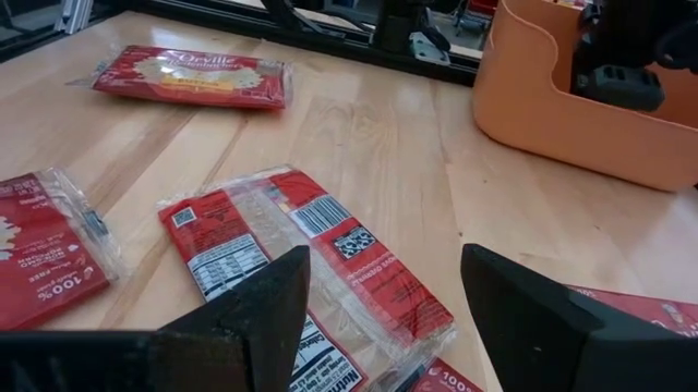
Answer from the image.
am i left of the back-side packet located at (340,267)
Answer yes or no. no
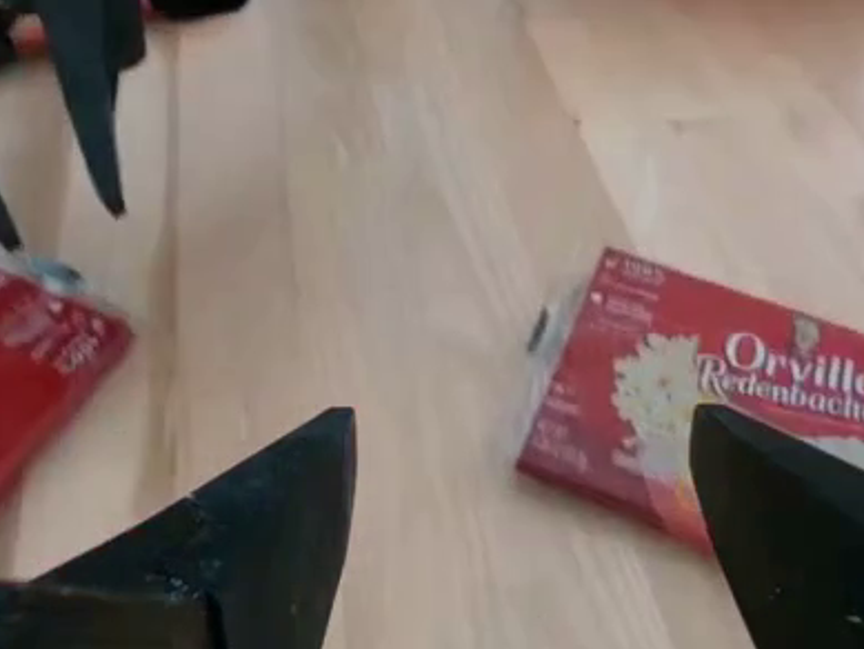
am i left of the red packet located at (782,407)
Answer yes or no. yes
